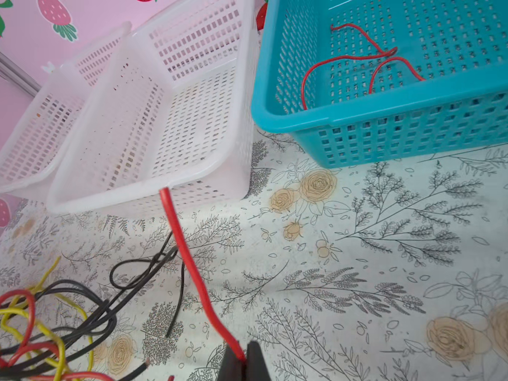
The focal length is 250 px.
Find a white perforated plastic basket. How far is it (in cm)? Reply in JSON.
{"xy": [24, 182], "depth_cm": 36.3}
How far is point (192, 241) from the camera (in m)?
0.31
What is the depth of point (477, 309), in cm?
17.1
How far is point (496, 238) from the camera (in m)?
0.18
